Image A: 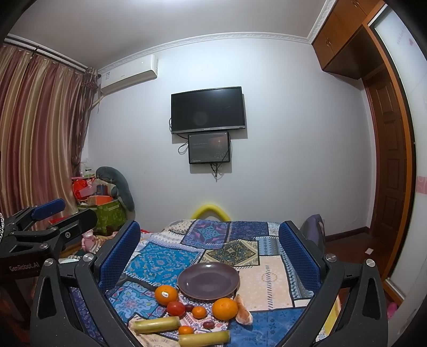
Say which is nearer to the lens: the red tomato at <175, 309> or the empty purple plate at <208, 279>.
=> The red tomato.
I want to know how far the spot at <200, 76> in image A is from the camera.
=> 5.1 feet.
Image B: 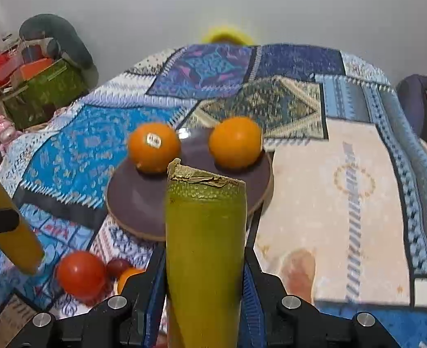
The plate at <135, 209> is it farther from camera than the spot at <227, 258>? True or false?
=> True.
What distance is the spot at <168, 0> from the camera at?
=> 3.7 feet.
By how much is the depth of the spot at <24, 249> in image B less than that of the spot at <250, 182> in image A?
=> 4.6 feet.
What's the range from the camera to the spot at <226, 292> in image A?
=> 1.2 feet.
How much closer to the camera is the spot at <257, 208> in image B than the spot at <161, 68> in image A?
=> 4.4 feet.
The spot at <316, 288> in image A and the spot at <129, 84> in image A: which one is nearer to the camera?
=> The spot at <316, 288> in image A.
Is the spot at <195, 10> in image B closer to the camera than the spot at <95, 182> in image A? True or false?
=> True.
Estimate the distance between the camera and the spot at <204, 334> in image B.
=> 0.3 feet.
